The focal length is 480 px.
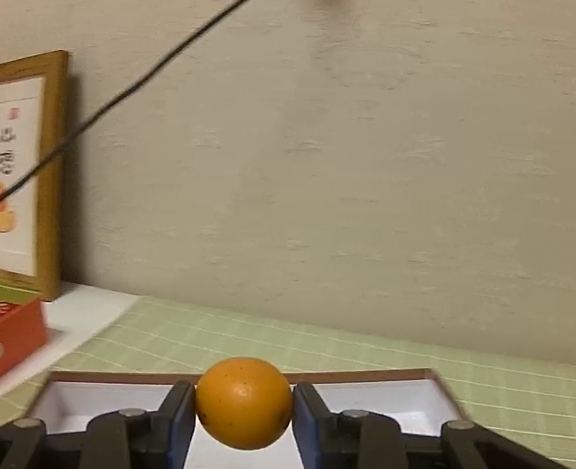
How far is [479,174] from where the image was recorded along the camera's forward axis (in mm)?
499

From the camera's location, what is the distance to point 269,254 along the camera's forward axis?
1.950 feet

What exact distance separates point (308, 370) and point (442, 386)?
0.144 metres

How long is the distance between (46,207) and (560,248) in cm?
64.5

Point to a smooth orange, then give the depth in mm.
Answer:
(243, 403), 139 mm

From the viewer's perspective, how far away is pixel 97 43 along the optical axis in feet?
1.959

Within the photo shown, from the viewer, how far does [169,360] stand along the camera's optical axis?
0.470 m

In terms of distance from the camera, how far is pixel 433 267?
53.8cm

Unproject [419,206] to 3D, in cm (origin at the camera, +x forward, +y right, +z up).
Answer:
(52.8, 14.7, 3.3)

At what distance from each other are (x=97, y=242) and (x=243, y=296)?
9.41 inches

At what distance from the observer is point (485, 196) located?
1.649ft

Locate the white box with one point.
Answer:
(387, 401)

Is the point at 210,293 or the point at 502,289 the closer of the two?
the point at 502,289

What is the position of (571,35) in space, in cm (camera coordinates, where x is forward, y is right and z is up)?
(42.9, 31.2, 22.2)

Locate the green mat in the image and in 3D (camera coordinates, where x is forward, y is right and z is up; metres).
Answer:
[484, 362], at (0.487, 0.218, -0.136)

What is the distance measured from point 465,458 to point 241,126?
52.3 centimetres

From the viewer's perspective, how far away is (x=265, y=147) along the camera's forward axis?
1.856 feet

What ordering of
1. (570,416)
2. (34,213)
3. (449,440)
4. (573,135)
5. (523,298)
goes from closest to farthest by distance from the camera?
(449,440) → (570,416) → (573,135) → (523,298) → (34,213)

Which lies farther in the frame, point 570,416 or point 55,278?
point 55,278

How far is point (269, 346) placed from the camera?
0.509 m
